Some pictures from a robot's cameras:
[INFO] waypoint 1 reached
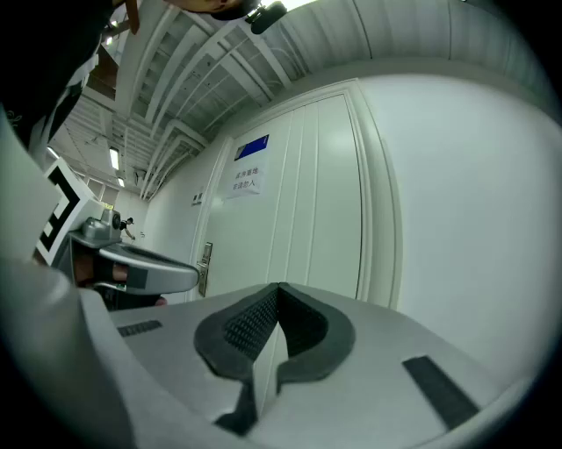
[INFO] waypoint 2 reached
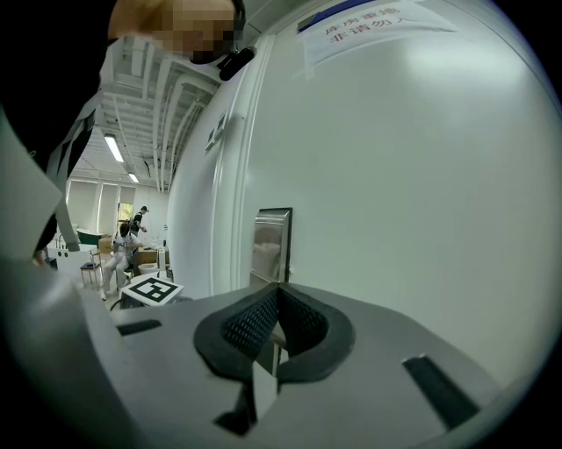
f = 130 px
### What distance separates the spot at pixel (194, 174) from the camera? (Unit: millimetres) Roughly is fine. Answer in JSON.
{"value_mm": 698}

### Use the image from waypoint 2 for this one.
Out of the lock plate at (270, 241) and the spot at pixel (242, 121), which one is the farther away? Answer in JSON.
{"value": "spot at pixel (242, 121)"}

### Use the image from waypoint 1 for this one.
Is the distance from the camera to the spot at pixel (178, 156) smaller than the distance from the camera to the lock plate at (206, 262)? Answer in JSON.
{"value": false}

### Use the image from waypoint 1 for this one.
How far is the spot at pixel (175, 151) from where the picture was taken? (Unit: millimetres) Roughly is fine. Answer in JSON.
{"value_mm": 1841}

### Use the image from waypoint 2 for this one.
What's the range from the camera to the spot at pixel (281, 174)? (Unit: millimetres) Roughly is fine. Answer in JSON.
{"value_mm": 202}

